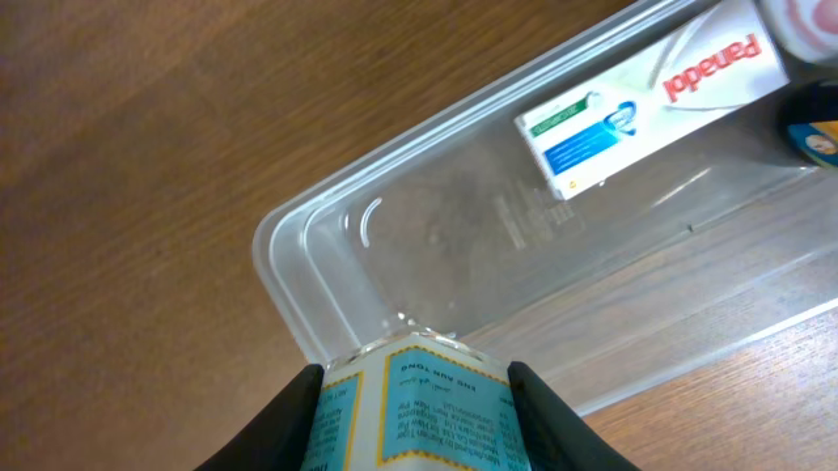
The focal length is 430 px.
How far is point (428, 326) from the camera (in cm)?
27.6
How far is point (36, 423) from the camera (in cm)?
31.2
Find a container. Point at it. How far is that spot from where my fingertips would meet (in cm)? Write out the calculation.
Where the fingertips would meet: at (417, 386), depth ≈ 9.5 cm
Container: at (612, 285), depth ≈ 26.3 cm
Ahead = object depth − fingertip depth = 26.3 − 9.5 = 16.8 cm
Right of the fingertips ≈ 11.9 cm
Down from the fingertips ≈ -0.3 cm
Total distance = √(ahead² + right² + down²) = √(16.8² + 11.9² + (-0.3)²) = 20.6 cm
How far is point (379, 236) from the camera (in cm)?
26.8
